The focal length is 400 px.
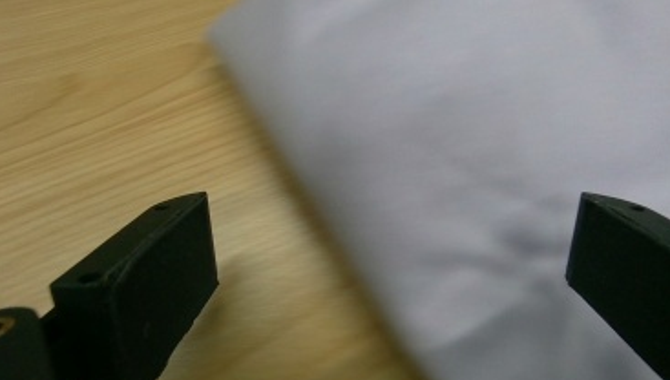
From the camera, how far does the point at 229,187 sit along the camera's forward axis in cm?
11.8

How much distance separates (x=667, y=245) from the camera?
0.202 ft

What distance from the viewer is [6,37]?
136 millimetres

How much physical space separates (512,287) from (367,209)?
45 millimetres

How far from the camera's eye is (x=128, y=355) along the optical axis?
0.062 m

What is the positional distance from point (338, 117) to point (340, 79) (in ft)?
0.055

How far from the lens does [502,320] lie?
0.102 metres

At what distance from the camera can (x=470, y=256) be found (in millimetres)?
109

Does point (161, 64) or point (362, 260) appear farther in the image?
point (161, 64)

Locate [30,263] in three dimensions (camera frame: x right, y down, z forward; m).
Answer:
(-0.078, 0.019, 0.104)

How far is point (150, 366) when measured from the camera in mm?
67

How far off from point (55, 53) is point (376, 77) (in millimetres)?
109

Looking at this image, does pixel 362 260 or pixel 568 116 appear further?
pixel 568 116

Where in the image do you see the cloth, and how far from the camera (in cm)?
[512,106], 13.1 cm

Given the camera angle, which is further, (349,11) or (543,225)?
(349,11)

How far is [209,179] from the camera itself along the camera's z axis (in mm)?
118

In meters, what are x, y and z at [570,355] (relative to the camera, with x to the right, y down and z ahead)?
(0.058, 0.040, 0.094)

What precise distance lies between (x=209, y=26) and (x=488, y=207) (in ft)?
0.382
